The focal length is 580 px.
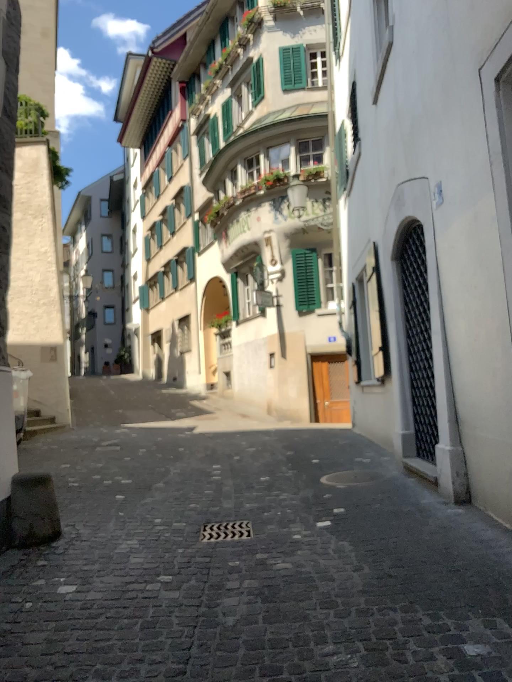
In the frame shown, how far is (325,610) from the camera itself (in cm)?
274

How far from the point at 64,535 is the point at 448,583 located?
2.61m

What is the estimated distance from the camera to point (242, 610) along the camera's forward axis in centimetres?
280

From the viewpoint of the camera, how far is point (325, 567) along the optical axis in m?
3.28

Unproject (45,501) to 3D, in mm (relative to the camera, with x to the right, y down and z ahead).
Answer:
(-1499, 1147, 4074)

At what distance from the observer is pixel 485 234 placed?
140 inches

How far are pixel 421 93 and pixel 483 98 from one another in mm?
1379

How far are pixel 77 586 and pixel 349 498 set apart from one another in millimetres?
2416

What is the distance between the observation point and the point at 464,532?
3.68 m

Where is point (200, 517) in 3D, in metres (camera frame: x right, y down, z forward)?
(-0.45, 1.39, 4.49)

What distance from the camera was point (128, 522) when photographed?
173 inches

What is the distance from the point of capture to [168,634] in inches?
102

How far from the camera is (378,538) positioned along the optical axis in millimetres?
3715

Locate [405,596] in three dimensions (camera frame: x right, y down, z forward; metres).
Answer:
(0.72, 1.26, 2.81)

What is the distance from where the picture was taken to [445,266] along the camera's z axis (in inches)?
170
